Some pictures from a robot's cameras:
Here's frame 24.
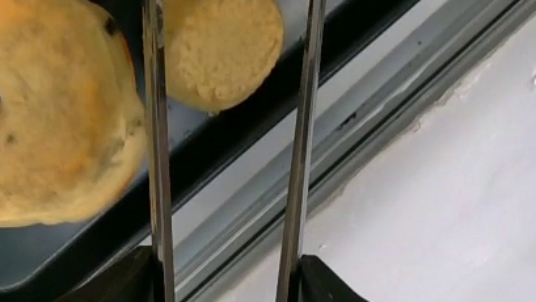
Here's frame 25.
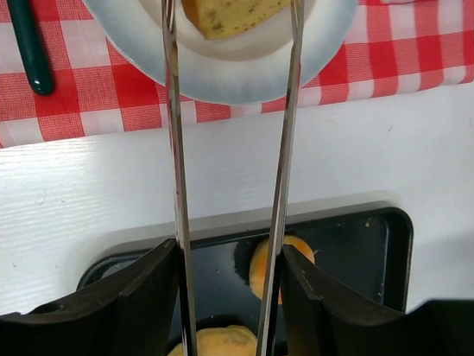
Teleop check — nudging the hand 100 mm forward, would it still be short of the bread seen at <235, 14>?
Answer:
yes
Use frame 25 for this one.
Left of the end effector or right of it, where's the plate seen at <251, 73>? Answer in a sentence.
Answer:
Measured against the claw, the plate seen at <251, 73> lies right.
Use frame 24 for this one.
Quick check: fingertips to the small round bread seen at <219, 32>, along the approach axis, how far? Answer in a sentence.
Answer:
Ignoring sideways offset, the small round bread seen at <219, 32> is ahead of the fingertips along the gripper's pointing direction by 114 mm.
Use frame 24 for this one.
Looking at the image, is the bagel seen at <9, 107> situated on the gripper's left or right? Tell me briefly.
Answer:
The bagel seen at <9, 107> lies to the gripper's left.
